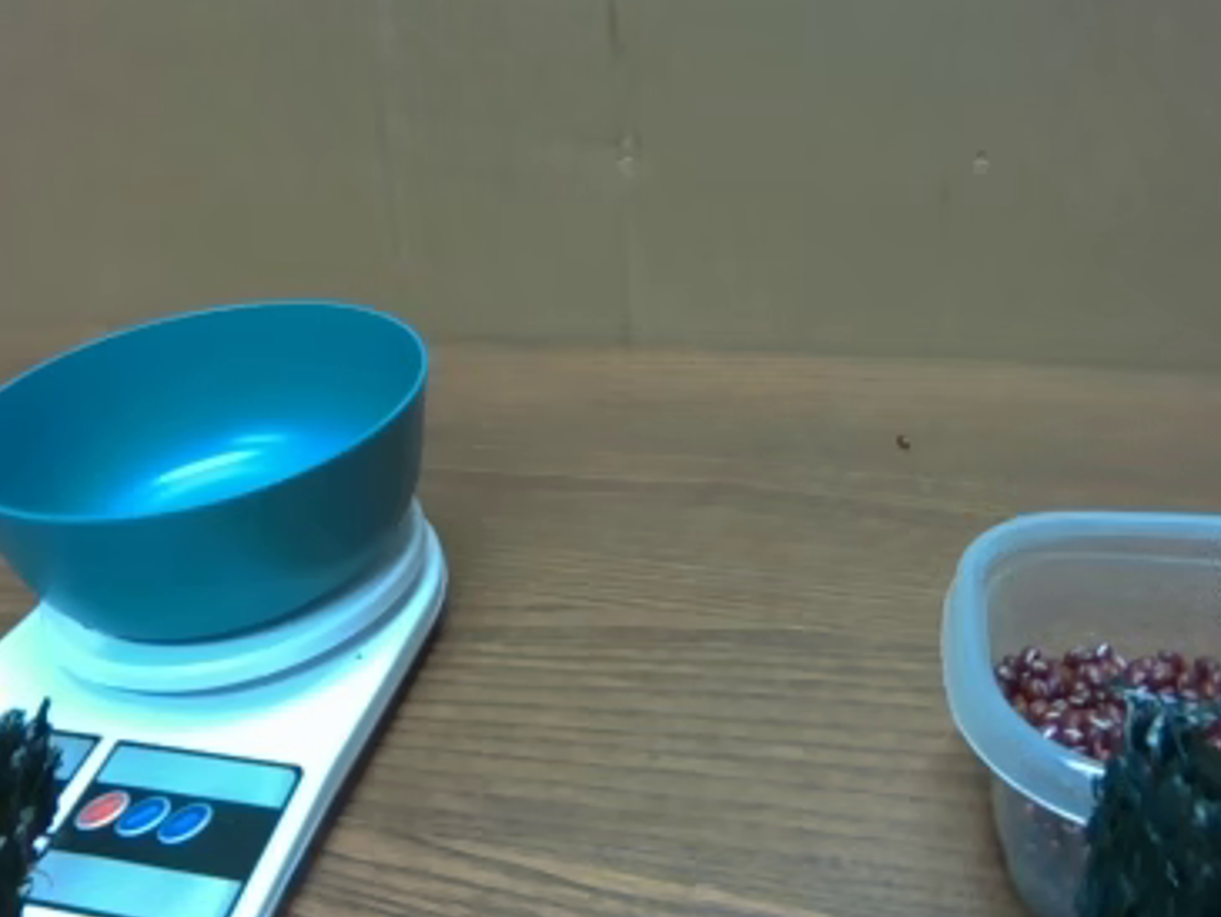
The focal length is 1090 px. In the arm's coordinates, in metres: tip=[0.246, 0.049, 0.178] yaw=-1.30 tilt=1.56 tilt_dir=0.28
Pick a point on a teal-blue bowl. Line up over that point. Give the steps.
Teal-blue bowl: pixel (192, 466)
Where the gripper would land: below the picture
Gap right in the picture: about -0.178 m
Gap up in the picture: about 0.324 m
Picture right, in the arm's axes = (cos(yaw), sin(yaw)) = (cos(-1.30), sin(-1.30)) = (0.267, -0.964)
Picture up, in the arm's axes = (-sin(yaw), cos(yaw)) = (0.964, 0.267)
Move = gap right * picture right + gap up * picture up = -0.178 * (0.267, -0.964) + 0.324 * (0.964, 0.267) = (0.265, 0.258) m
Target = tip + move = (0.246, 0.049) + (0.265, 0.258) = (0.511, 0.307) m
Distance to move = sqrt(0.265^2 + 0.258^2) = 0.370 m
Lined up already (within 0.02 m)? 0.370 >= 0.02, so no
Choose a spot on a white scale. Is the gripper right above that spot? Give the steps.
White scale: pixel (155, 801)
Where the gripper would land: below the picture
Gap right in the picture: about -0.141 m
Gap up in the picture: about 0.166 m
Picture right, in the arm's axes = (cos(yaw), sin(yaw)) = (cos(-1.30), sin(-1.30)) = (0.267, -0.964)
Picture up, in the arm's axes = (-sin(yaw), cos(yaw)) = (0.964, 0.267)
Move = gap right * picture right + gap up * picture up = -0.141 * (0.267, -0.964) + 0.166 * (0.964, 0.267) = (0.122, 0.180) m
Target = tip + move = (0.246, 0.049) + (0.122, 0.180) = (0.368, 0.229) m
Distance to move = sqrt(0.122^2 + 0.180^2) = 0.217 m
Lined up (within 0.02 m)? 0.217 >= 0.02, so no
